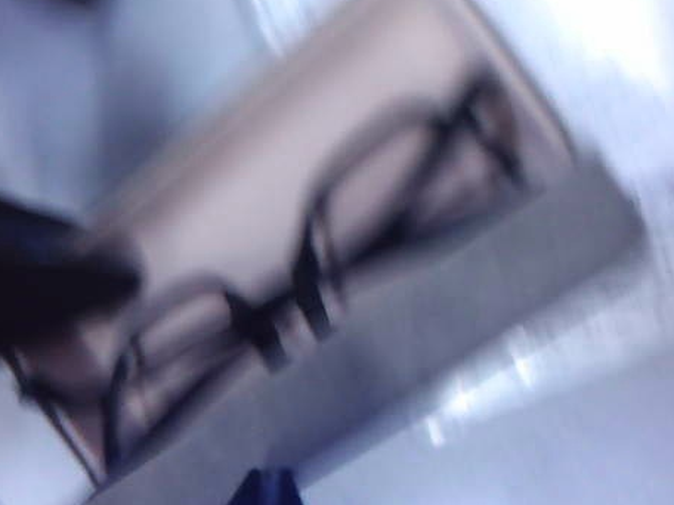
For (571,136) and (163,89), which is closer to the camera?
(571,136)

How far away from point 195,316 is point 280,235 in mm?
39

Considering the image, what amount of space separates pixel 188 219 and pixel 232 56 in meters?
0.055

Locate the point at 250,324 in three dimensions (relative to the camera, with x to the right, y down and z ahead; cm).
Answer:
(-2.5, 2.1, 19.7)

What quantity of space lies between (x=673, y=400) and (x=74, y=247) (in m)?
0.165

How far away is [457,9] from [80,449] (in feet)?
0.632

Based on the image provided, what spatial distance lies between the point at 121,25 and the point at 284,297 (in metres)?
0.122

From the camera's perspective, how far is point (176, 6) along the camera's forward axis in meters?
0.225

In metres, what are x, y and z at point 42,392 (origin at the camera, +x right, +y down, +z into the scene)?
(-0.102, 0.048, 0.236)

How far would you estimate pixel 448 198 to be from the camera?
0.565 feet

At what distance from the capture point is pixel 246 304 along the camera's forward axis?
0.199m

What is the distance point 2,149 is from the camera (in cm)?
27.0

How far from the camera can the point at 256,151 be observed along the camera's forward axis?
0.200 meters

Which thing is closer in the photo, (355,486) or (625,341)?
(625,341)

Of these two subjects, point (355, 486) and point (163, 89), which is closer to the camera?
point (355, 486)

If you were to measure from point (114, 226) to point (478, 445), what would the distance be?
12.9cm

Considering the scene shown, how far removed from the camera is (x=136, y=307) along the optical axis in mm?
219

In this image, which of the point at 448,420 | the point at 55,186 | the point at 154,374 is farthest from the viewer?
the point at 55,186

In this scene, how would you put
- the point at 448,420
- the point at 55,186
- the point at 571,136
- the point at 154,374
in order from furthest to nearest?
the point at 55,186 > the point at 154,374 > the point at 448,420 > the point at 571,136

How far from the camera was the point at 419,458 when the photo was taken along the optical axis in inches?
7.45

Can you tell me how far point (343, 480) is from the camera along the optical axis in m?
0.201

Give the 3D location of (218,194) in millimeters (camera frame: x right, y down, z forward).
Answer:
(-37, -18, 206)

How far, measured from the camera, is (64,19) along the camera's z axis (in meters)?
0.251
